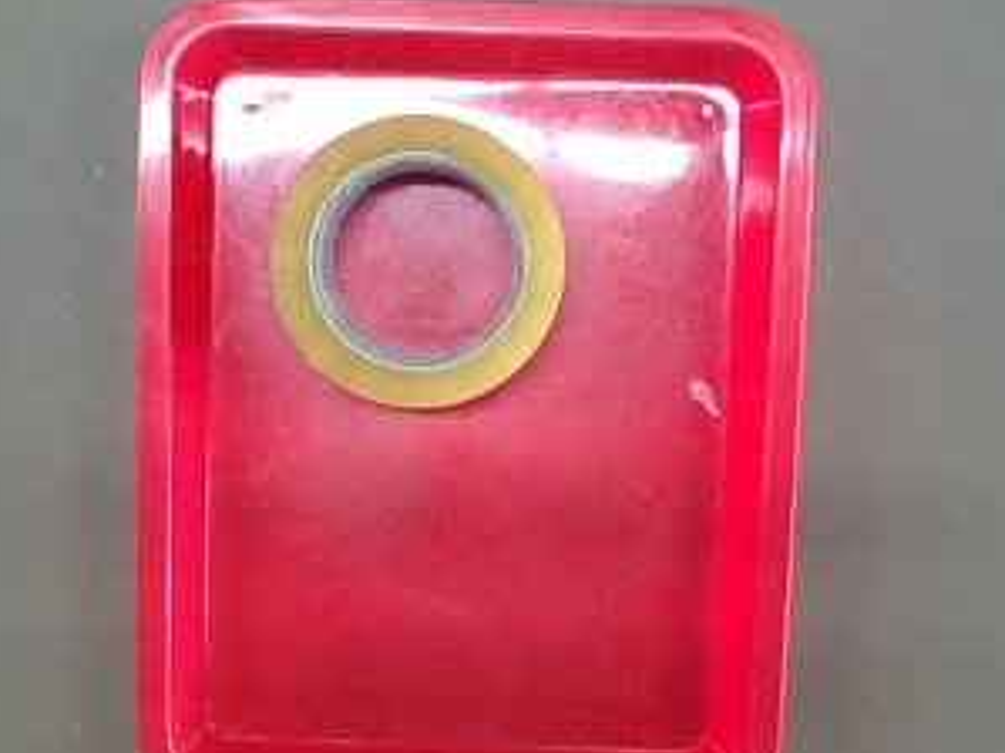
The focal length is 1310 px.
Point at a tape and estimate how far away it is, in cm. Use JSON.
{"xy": [408, 146], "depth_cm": 49.1}
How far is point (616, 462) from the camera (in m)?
0.55
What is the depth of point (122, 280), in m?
0.55
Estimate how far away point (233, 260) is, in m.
0.54
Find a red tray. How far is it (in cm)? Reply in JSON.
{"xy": [499, 610], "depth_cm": 55.6}
